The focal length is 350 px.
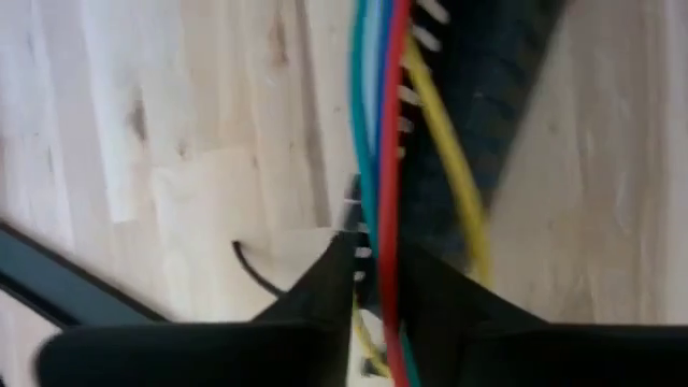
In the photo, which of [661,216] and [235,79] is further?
[235,79]

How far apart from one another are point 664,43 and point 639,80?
0.018m

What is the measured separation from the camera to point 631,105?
0.536 feet

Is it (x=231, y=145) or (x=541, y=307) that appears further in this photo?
(x=231, y=145)

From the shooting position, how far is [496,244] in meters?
0.185

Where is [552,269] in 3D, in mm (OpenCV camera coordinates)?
(106, 37, 178)

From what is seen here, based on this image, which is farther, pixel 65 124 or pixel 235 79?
pixel 65 124

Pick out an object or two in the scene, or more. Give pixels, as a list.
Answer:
- cables [378, 161]

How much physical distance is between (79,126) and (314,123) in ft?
0.639

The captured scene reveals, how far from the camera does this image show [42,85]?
0.273m

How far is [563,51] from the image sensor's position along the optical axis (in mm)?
170

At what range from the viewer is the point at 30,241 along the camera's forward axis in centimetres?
28.7

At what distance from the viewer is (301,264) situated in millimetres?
219

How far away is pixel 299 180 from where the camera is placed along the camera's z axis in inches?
8.47

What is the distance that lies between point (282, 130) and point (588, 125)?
0.543ft

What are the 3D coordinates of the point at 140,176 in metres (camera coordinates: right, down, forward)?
(-0.150, -0.014, 0.251)

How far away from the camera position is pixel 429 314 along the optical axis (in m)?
0.075

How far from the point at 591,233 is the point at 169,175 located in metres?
0.259
